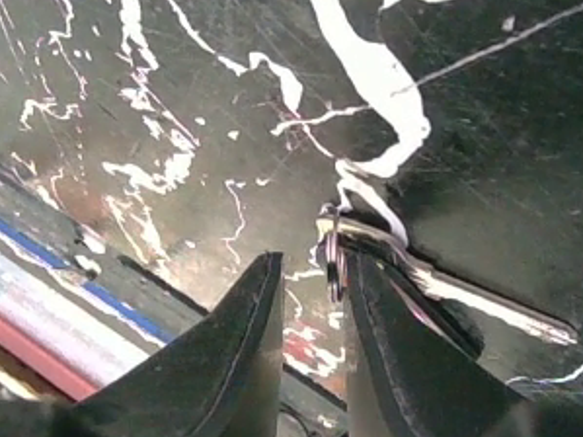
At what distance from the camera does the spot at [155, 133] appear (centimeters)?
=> 17.3 cm.
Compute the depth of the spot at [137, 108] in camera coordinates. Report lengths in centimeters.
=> 16.7 cm.
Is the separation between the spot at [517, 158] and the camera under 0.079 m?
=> No.
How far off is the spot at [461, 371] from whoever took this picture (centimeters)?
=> 8.8 cm.
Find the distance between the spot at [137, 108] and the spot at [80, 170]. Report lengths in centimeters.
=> 6.7 cm.
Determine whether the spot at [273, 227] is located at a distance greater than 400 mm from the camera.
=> No.
